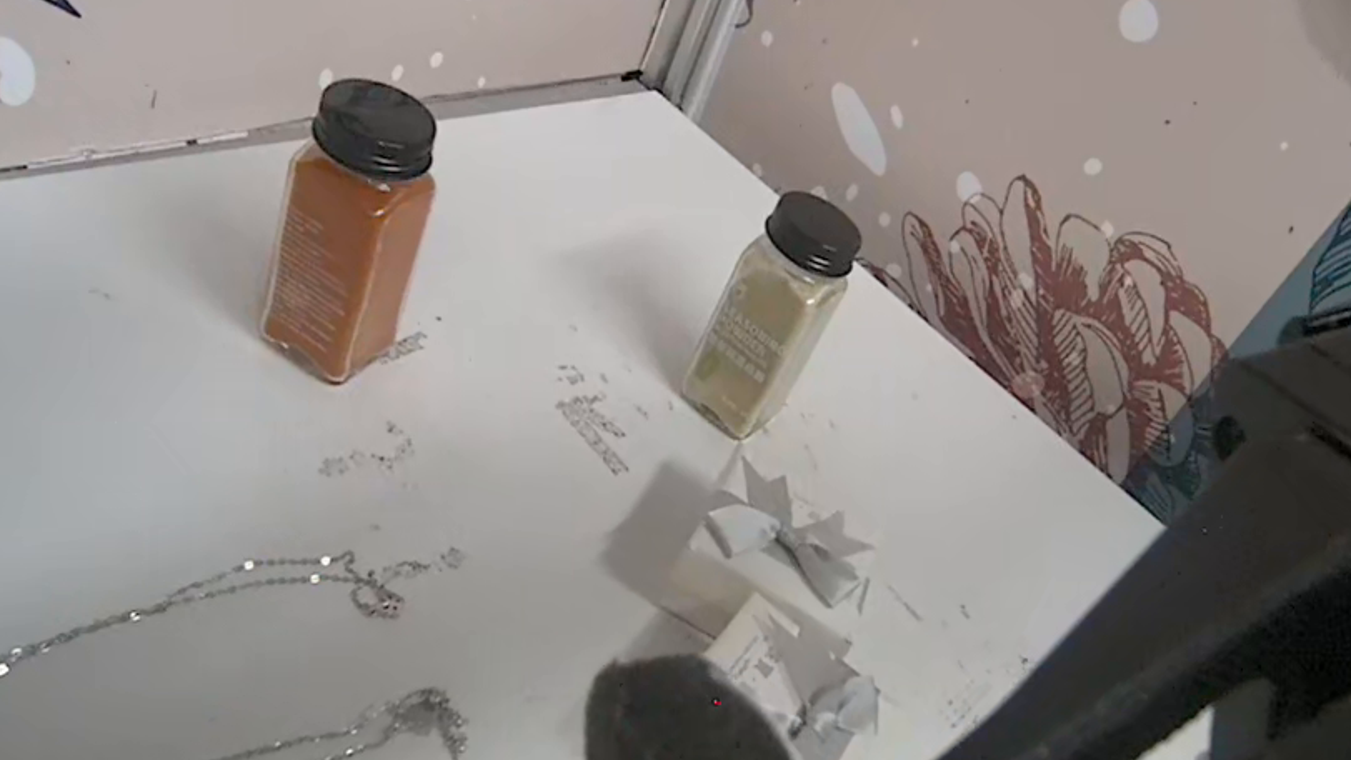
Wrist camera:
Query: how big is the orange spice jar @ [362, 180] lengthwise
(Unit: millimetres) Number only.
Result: 110
